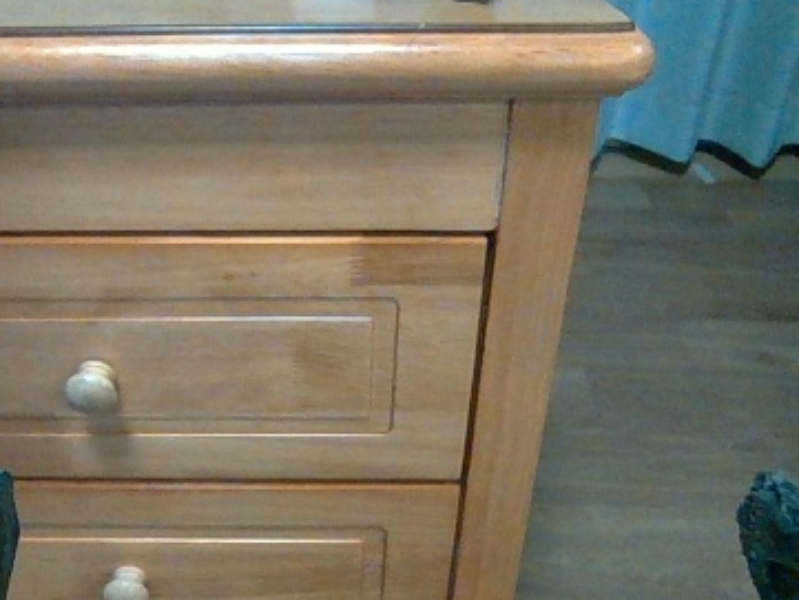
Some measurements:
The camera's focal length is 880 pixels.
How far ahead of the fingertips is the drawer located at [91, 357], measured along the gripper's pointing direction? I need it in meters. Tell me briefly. 0.289 meters.
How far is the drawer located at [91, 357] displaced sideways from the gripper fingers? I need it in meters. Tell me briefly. About 0.109 meters left, I think.
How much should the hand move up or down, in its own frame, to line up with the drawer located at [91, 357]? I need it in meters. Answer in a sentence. It's 0.177 meters down in the gripper's frame.
